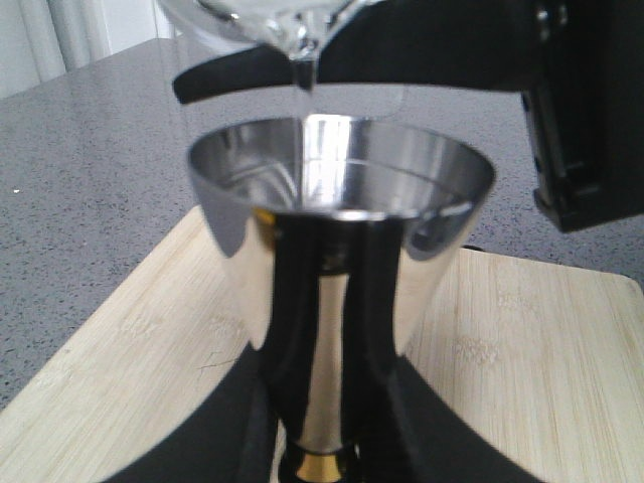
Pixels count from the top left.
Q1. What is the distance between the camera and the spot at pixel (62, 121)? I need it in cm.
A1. Approximately 49.9 cm.

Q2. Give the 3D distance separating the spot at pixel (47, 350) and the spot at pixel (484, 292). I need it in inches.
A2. Approximately 9.0 in.

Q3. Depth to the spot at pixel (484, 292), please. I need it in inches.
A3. Approximately 10.8 in.

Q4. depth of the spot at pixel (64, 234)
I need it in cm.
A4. Approximately 33.7 cm.

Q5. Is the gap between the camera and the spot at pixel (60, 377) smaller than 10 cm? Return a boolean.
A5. False

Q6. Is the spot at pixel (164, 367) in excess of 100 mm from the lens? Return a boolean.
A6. True

